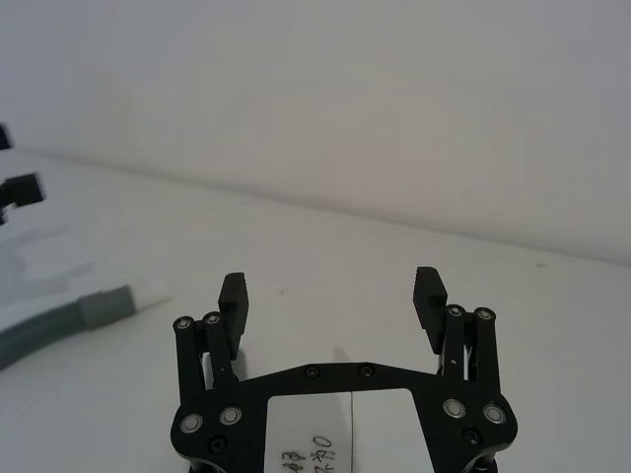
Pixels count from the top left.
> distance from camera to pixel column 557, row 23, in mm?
I'd say 328 mm.
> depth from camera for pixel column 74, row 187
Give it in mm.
Somewhere near 463 mm.
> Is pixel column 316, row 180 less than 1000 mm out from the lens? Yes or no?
Yes.
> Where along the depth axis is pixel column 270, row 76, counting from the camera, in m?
I'd say 0.415 m.
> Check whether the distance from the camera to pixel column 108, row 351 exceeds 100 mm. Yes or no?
Yes.
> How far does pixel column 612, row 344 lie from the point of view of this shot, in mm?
Looks like 319 mm.
